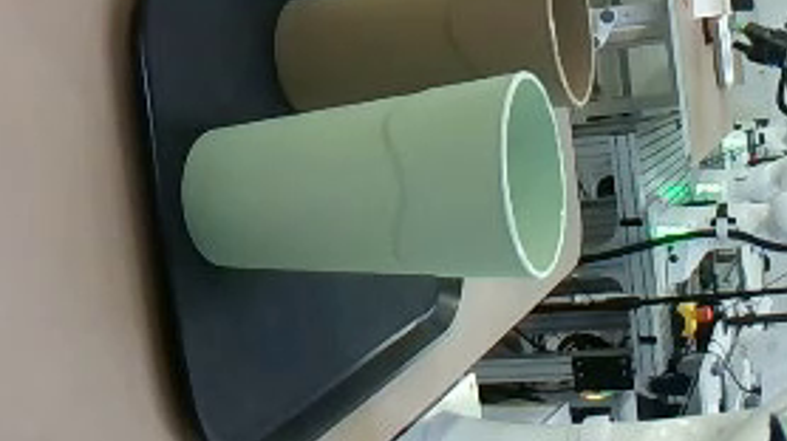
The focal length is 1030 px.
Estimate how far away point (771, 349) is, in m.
2.50
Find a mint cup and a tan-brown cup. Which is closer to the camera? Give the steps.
Mint cup: pixel (434, 182), depth ≈ 38.6 cm
Tan-brown cup: pixel (491, 15), depth ≈ 48.1 cm
Comparison: 38.6 < 48.1
Closer to the camera: mint cup
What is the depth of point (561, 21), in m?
0.53
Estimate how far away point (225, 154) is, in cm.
43.4
